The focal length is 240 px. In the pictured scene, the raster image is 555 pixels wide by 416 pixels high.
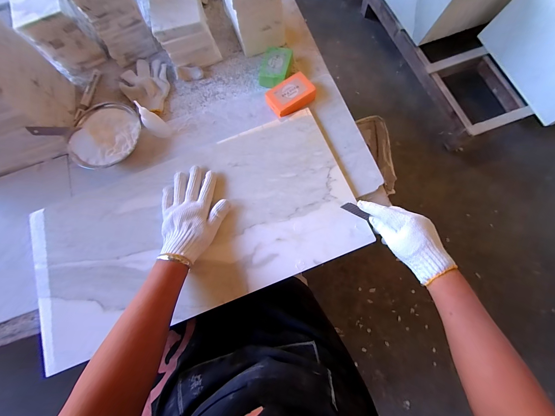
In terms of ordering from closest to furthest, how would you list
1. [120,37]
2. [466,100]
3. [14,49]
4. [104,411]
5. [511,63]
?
[104,411], [14,49], [120,37], [511,63], [466,100]

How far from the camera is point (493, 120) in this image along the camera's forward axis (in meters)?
1.258

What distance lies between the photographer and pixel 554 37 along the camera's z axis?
1.071 metres

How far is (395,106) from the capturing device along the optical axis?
1.445 metres

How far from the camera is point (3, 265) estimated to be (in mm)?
473

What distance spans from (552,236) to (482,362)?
4.697ft

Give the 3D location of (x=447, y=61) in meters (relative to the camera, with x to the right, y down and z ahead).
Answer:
(0.953, -0.824, 1.329)

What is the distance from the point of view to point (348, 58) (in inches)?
64.79

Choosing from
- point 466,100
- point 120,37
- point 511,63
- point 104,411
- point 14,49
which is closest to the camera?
point 104,411

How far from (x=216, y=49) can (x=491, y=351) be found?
0.738m

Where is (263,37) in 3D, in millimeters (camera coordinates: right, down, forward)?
(-32, -387, 537)

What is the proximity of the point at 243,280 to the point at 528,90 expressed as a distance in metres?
1.710

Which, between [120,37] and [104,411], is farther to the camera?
[120,37]

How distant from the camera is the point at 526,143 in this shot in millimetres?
1363

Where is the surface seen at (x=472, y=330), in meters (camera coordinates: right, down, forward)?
(0.256, 0.161, 0.311)

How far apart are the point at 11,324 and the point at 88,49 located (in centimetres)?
61.9

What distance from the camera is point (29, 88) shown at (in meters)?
0.469

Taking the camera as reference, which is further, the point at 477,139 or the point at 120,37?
the point at 477,139

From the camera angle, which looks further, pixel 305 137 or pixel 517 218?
pixel 517 218

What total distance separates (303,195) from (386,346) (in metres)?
1.088

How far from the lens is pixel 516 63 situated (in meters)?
1.218

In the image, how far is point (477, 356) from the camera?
303 millimetres

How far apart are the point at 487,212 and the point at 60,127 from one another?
176.3 centimetres
